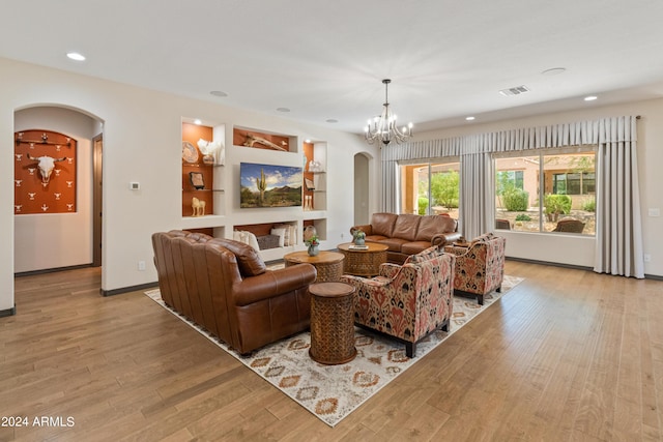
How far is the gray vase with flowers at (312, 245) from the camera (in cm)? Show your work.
Edges: (311, 236), (316, 255)
Actual span: about 27.8 cm
Span in the image = sqrt((316 - 311)^2 + (255 - 236)^2) = 20 px
Focal length: about 330 px
Depth = focal length * actual span / span in the image = 330 * 27.8 / 20 = 458.7 cm
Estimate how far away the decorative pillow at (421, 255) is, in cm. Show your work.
Edges: (404, 263), (440, 248)
Actual span: about 35.1 cm
Span in the image = sqrt((440 - 404)^2 + (263 - 248)^2) = 39 px
Depth = focal length * actual span / span in the image = 330 * 35.1 / 39 = 297.0 cm
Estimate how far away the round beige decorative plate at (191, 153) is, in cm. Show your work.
Edges: (188, 141), (189, 163)
Actual span: about 36.1 cm
Span in the image = sqrt((189 - 188)^2 + (163 - 141)^2) = 22 px
Depth = focal length * actual span / span in the image = 330 * 36.1 / 22 = 541.5 cm
